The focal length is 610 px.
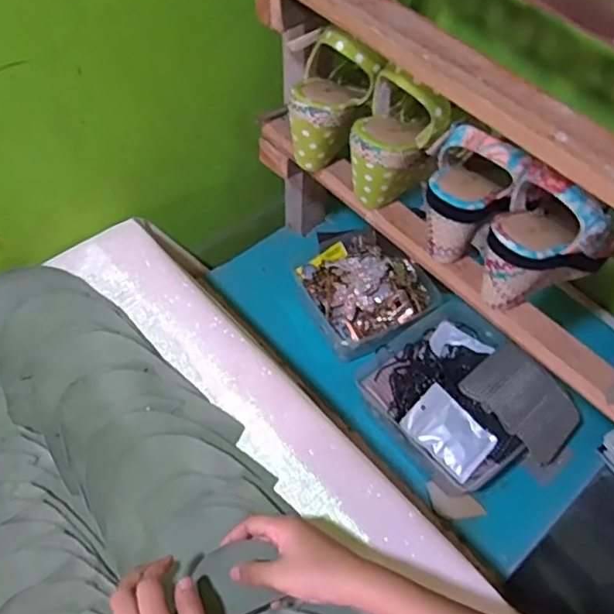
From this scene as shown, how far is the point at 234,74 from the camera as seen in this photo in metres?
0.752

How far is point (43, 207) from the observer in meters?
0.693

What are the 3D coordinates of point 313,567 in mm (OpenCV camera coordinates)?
(5, 198, 454)

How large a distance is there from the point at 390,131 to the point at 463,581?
0.424 m

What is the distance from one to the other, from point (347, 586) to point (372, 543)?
0.405 feet

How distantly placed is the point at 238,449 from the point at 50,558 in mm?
190

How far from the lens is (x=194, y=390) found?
64.2 centimetres

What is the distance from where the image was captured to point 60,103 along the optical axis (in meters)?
0.618

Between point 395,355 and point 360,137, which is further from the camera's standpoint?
point 395,355

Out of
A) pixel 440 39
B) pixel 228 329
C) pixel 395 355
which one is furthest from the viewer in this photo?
pixel 395 355

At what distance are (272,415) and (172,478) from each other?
11.6cm

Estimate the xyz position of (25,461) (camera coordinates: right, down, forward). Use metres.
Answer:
(-0.271, 0.149, 0.590)

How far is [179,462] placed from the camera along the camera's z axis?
1.956 feet

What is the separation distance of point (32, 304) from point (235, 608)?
410 millimetres

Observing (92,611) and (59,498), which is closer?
(92,611)

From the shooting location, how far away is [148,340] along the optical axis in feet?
2.199

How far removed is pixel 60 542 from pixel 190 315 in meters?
0.261

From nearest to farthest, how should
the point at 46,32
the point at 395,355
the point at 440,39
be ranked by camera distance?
1. the point at 440,39
2. the point at 46,32
3. the point at 395,355

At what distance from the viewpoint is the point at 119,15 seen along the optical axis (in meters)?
0.605

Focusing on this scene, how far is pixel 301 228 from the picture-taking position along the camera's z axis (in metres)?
0.959

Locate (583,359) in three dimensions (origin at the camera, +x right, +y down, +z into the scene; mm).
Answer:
(252, 48, 540)

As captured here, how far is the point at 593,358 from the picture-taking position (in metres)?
0.539

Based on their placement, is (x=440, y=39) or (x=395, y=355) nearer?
(x=440, y=39)
